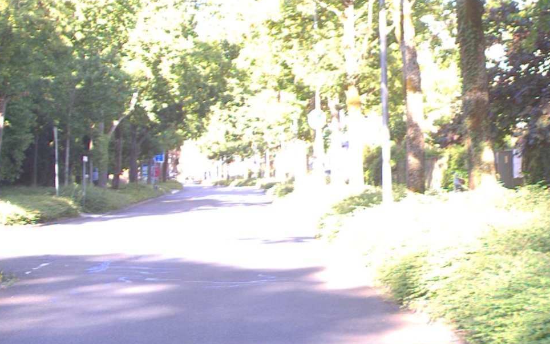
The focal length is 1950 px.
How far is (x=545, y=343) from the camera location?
38.3 ft

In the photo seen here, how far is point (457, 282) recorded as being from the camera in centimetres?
1835

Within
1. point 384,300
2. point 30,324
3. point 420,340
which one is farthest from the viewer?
point 384,300

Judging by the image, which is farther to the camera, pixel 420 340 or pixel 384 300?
pixel 384 300

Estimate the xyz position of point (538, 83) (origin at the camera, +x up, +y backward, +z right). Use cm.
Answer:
(211, -4678, 632)

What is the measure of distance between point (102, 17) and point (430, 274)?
44.6 metres

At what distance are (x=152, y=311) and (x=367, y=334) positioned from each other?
3.70 m

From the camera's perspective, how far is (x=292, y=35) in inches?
2864

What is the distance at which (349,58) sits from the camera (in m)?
58.1

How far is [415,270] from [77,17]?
128 ft

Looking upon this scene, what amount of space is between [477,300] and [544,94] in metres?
30.9

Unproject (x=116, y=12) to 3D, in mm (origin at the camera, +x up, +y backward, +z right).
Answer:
(5144, -63628, -5134)

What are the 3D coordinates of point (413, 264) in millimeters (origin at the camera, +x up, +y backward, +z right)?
(-1107, -23342, 1655)

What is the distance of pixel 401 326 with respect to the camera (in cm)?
1959

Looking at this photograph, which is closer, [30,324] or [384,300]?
[30,324]

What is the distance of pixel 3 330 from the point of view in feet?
62.3

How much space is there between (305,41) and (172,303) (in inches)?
1986

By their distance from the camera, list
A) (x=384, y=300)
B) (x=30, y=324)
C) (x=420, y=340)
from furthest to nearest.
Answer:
(x=384, y=300)
(x=30, y=324)
(x=420, y=340)

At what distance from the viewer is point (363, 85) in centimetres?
5781

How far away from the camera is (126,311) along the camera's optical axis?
70.7ft

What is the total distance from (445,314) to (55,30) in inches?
1702

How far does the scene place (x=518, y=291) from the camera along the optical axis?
48.8ft
